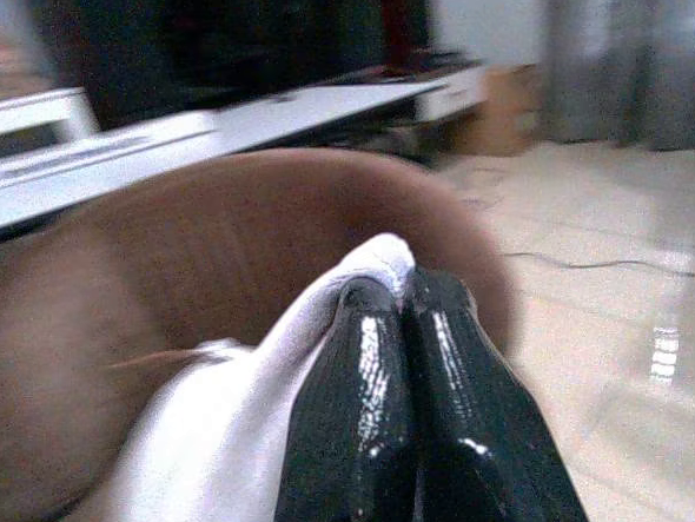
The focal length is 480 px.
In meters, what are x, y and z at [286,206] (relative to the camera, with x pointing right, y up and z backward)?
(-0.111, 0.098, -0.880)

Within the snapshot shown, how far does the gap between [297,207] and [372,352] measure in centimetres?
82.3

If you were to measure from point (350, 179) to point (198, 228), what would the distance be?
0.933ft

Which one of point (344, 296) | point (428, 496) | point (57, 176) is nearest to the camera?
point (428, 496)

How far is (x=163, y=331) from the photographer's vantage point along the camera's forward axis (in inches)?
32.46

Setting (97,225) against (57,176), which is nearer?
(97,225)

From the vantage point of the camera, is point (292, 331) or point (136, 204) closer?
point (292, 331)

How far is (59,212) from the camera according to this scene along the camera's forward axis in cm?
87.7

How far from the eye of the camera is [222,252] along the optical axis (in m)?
0.86

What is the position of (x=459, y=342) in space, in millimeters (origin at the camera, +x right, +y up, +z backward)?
(17, -12, -72)

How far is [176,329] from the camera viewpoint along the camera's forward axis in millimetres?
834

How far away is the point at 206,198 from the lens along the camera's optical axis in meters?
0.87

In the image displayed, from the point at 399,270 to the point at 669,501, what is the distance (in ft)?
3.56

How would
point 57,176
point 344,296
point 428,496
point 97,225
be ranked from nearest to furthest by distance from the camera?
1. point 428,496
2. point 344,296
3. point 97,225
4. point 57,176

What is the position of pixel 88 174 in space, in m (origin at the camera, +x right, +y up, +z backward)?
(-0.581, 0.193, -1.085)

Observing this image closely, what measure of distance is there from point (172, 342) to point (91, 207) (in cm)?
28.0

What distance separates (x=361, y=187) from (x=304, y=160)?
0.421 feet

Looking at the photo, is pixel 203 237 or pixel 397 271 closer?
pixel 397 271

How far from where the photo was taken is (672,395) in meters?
1.10

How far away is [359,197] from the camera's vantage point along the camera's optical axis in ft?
2.81

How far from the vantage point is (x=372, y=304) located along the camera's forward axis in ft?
0.27

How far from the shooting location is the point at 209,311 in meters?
0.85
